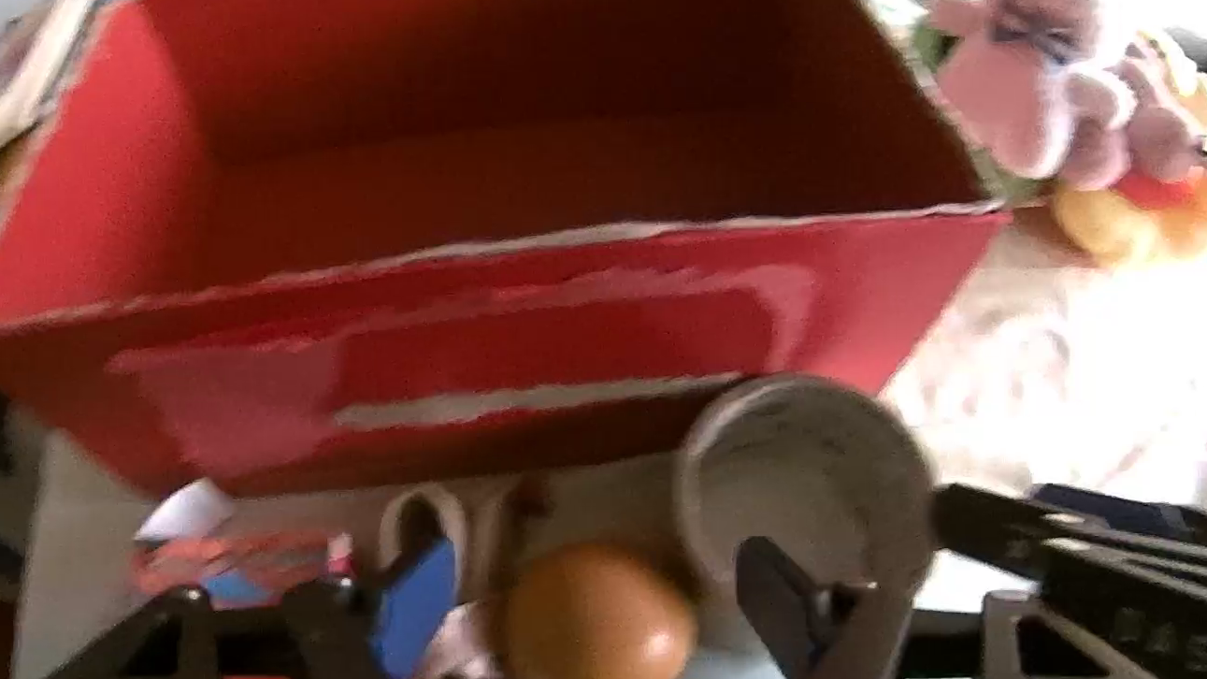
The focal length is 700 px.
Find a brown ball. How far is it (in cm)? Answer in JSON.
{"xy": [599, 633], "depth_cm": 18.1}
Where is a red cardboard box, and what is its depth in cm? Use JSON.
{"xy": [469, 186], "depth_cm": 31.7}
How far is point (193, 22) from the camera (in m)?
0.24
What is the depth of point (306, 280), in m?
0.14
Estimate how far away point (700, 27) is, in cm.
29.2
